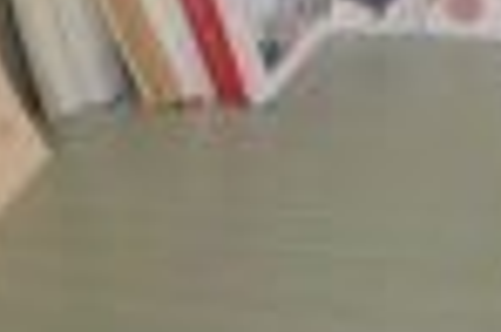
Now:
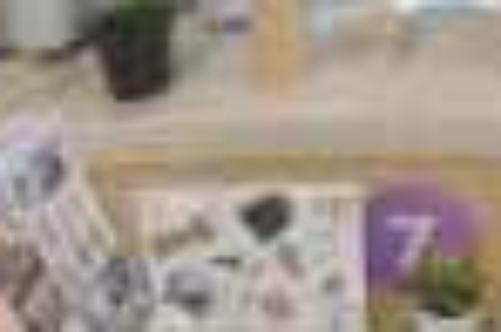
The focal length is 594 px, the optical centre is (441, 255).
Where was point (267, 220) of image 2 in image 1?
out of view
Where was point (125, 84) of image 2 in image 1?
out of view
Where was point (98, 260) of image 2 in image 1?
out of view
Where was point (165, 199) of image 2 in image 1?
out of view
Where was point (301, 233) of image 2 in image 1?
out of view
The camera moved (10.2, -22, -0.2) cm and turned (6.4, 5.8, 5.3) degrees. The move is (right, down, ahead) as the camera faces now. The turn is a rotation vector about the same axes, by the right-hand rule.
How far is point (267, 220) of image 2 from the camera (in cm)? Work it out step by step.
In image 1: out of view, so can't triangulate
Depth by eye ≈ 50.3 cm
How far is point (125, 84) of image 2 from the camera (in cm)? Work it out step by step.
In image 1: out of view, so can't triangulate
Depth by eye ≈ 47.8 cm
